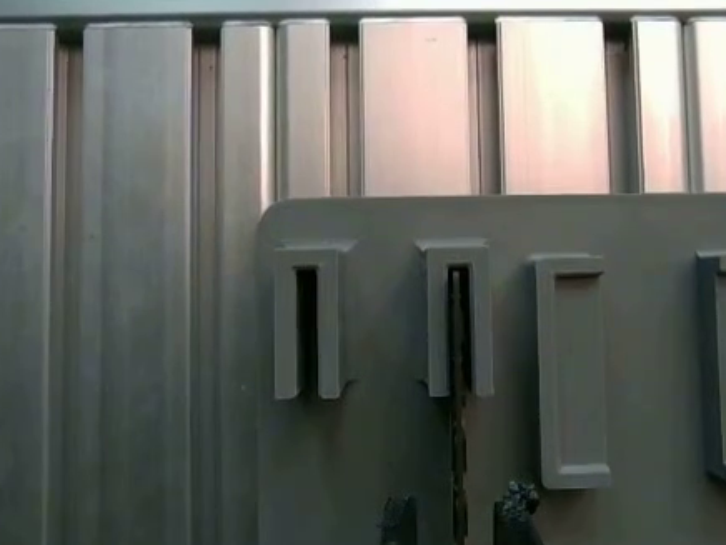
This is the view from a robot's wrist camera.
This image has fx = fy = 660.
depth from camera for the point at (407,379)
[A] 7.1 in
[B] 4.3 in
[C] 11.7 in
[A] 7.1 in

What is the Euclidean distance between the point at (507,44) and the point at (503,140)?
[A] 1.1 in
[B] 0.7 in
[C] 1.8 in
[A] 1.1 in

Between the point at (129,157) and the point at (718,135), what's the distance?
[A] 3.0 in
[B] 6.6 in
[C] 14.5 in
[B] 6.6 in

Can you tell how far the point at (718,135) is from the camera?
[A] 3.8 in
[B] 7.2 in
[C] 2.1 in
[D] 13.4 in
[B] 7.2 in

